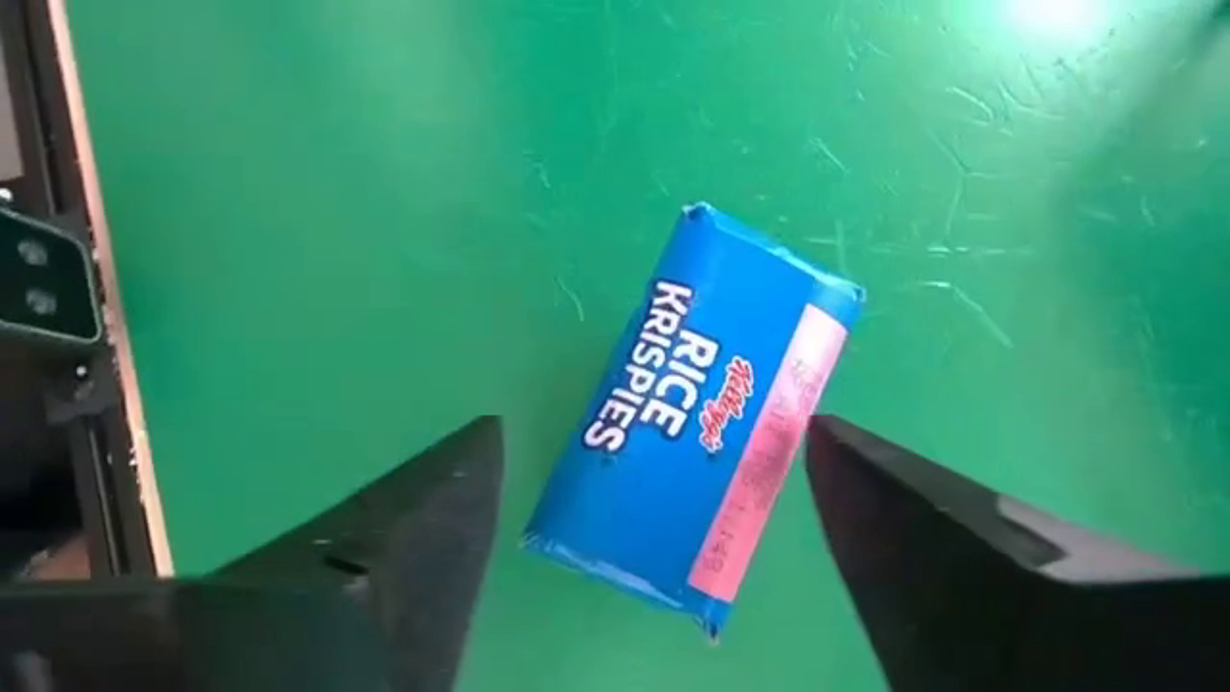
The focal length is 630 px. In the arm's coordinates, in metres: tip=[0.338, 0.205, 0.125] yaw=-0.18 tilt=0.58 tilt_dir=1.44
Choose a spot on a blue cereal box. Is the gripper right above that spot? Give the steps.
Blue cereal box: at (696, 441)
Going straight down, the gripper lands at: (673, 450)
Offset right in the picture ≈ 0.004 m
Offset up in the picture ≈ 0.001 m
Picture right, in the arm's axes = (cos(yaw), sin(yaw)) = (cos(-0.18), sin(-0.18)) = (0.984, -0.179)
Picture up, in the arm's axes = (-sin(yaw), cos(yaw)) = (0.179, 0.984)
Move = offset right × picture right + offset up × picture up = 0.004 × (0.984, -0.179) + 0.001 × (0.179, 0.984) = (0.004, 0.000) m
Target = tip + move = (0.338, 0.205) + (0.004, 0.000) = (0.342, 0.205) m
Length of the move = √(0.004² + 0.000²) = 0.004 m
Lined up (within 0.02 m)? 0.004 < 0.02, so yes
